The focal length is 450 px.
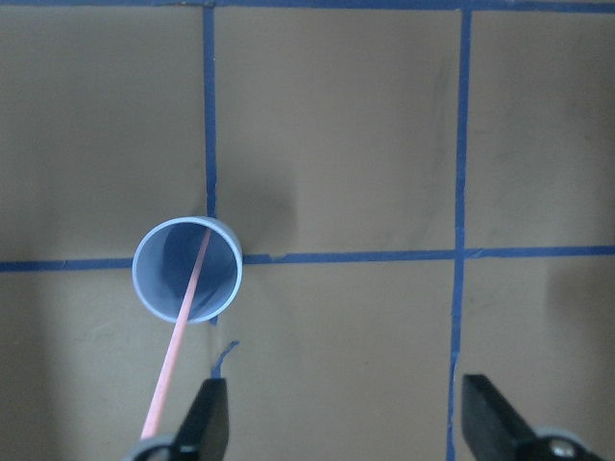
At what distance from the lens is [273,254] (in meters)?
0.437

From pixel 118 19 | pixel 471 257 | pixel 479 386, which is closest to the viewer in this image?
pixel 479 386

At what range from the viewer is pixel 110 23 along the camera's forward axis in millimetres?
402

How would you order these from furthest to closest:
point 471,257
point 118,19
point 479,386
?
point 471,257 → point 118,19 → point 479,386

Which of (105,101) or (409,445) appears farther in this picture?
(409,445)

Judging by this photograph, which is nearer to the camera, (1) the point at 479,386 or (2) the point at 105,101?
(1) the point at 479,386

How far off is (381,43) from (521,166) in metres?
0.183

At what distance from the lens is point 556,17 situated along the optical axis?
430 millimetres

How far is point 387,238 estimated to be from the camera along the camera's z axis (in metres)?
0.443

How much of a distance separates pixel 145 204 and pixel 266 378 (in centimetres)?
20.9

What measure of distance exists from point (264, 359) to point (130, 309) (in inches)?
5.51

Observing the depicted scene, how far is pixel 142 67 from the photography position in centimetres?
40.9

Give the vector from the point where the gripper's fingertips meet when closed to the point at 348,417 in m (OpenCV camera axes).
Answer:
(0.028, 0.135, 0.300)

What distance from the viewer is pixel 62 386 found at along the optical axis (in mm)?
437

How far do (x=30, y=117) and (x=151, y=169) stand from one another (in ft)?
0.384

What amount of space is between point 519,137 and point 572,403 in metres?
0.290

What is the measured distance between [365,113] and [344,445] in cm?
33.7

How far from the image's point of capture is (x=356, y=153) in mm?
431

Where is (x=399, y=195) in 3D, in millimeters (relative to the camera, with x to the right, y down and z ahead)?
(88, -35, 439)

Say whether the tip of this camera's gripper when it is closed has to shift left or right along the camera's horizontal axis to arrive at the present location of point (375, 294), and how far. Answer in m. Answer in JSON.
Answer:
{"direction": "right", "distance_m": 0.054}

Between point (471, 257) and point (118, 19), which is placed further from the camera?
point (471, 257)

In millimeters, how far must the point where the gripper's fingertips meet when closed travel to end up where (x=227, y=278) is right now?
287

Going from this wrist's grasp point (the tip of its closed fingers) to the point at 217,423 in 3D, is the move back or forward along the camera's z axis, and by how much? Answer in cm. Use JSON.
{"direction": "back", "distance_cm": 2.8}

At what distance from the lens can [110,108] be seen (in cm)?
41.1

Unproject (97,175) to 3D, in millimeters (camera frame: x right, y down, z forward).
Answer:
(-198, -52, 417)

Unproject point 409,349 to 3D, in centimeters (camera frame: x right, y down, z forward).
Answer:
(10.3, 12.1, 45.7)

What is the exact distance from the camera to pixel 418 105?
43.0 centimetres
